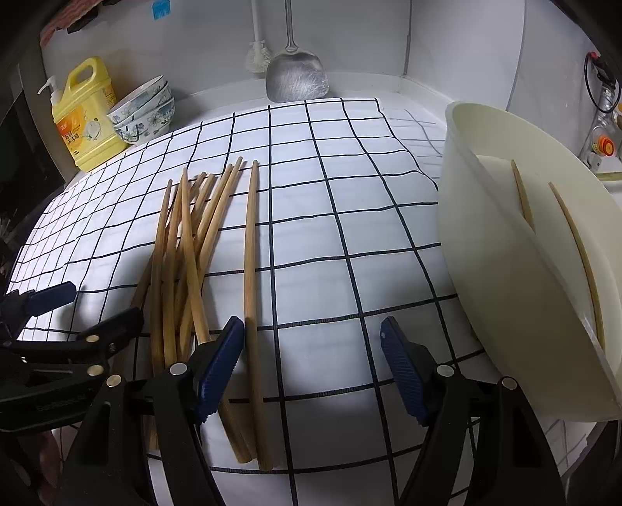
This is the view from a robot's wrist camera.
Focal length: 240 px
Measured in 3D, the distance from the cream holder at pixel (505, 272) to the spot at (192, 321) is sixteen centimetres.
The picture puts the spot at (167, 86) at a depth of twenty-five centimetres.
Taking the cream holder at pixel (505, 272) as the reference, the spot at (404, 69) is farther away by twenty-six centimetres.
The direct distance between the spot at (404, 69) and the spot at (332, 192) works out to forty centimetres.
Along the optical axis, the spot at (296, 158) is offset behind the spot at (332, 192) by three centimetres.
